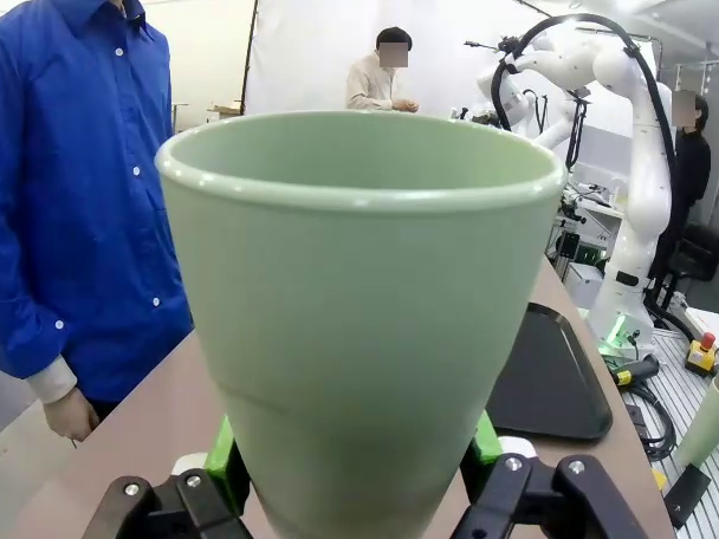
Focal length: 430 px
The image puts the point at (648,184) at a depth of 74 centimeters.
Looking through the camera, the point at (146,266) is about 60 centimeters away.
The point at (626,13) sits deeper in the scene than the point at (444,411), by 283 centimeters.
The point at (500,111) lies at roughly 99 centimeters from the camera.
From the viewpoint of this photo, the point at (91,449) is 32 centimeters away.
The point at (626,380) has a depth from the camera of 74 centimeters.
